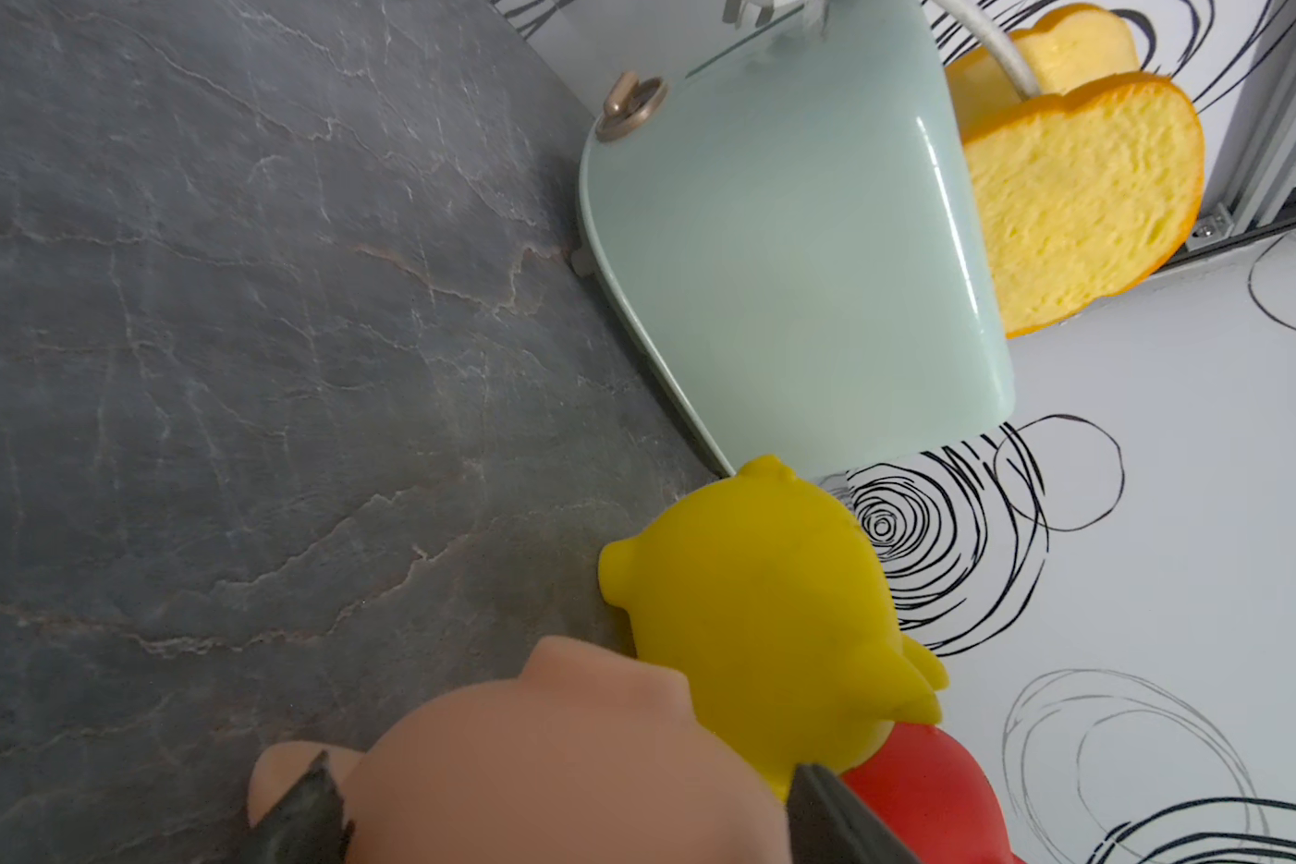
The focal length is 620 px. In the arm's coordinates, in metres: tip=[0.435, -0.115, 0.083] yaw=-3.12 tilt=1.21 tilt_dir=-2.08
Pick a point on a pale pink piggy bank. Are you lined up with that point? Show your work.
Pale pink piggy bank: at (572, 844)
Going straight down, the gripper lands at: (561, 787)
Error right in the image ≈ -0.002 m
Error up in the image ≈ -0.007 m
Image right, in the arm's axes = (cos(yaw), sin(yaw)) = (cos(-3.12), sin(-3.12)) = (-1.000, -0.022)
Image up, in the arm's axes = (-sin(yaw), cos(yaw)) = (0.022, -1.000)
Move = error right × image right + error up × image up = -0.002 × (-1.000, -0.022) + (-0.007) × (0.022, -1.000) = (0.002, 0.007) m
Goal = tip + move = (0.435, -0.115) + (0.002, 0.007) = (0.437, -0.108) m
Length of the move = √(0.002² + 0.007²) = 0.007 m
Lined up (within 0.02 m)? 0.007 < 0.02, so yes
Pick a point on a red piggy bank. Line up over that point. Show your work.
Red piggy bank: at (937, 825)
Going straight down, the gripper lands at: (561, 787)
Error right in the image ≈ 0.332 m
Error up in the image ≈ -0.022 m
Image right, in the arm's axes = (cos(yaw), sin(yaw)) = (cos(-3.12), sin(-3.12)) = (-1.000, -0.022)
Image up, in the arm's axes = (-sin(yaw), cos(yaw)) = (0.022, -1.000)
Move = error right × image right + error up × image up = 0.332 × (-1.000, -0.022) + (-0.022) × (0.022, -1.000) = (-0.332, 0.015) m
Goal = tip + move = (0.435, -0.115) + (-0.332, 0.015) = (0.103, -0.100) m
Length of the move = √((-0.332)² + 0.015²) = 0.332 m
Lined up before the move (within 0.02 m)? 0.332 ≥ 0.02, so no
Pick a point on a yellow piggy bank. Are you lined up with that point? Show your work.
Yellow piggy bank: at (754, 606)
Going straight down, the gripper lands at: (561, 787)
Error right in the image ≈ 0.131 m
Error up in the image ≈ 0.050 m
Image right, in the arm's axes = (cos(yaw), sin(yaw)) = (cos(-3.12), sin(-3.12)) = (-1.000, -0.022)
Image up, in the arm's axes = (-sin(yaw), cos(yaw)) = (0.022, -1.000)
Move = error right × image right + error up × image up = 0.131 × (-1.000, -0.022) + 0.050 × (0.022, -1.000) = (-0.130, -0.053) m
Goal = tip + move = (0.435, -0.115) + (-0.130, -0.053) = (0.305, -0.168) m
Length of the move = √((-0.130)² + (-0.053)²) = 0.140 m
Lined up (within 0.02 m)? 0.140 ≥ 0.02, so no
